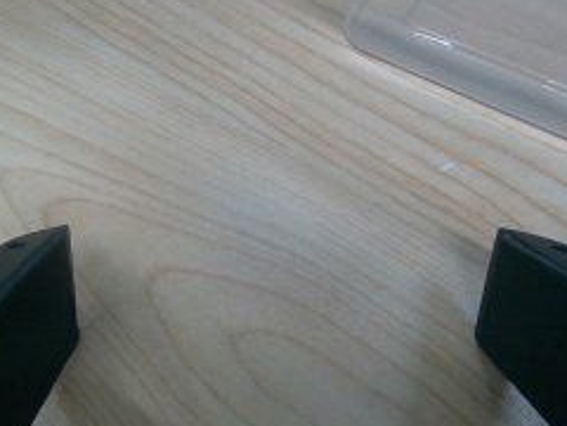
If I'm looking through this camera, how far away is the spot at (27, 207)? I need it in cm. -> 11.7 cm
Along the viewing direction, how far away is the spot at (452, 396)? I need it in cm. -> 10.6 cm
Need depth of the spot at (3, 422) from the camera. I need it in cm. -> 6.4 cm
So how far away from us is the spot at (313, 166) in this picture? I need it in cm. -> 12.9 cm
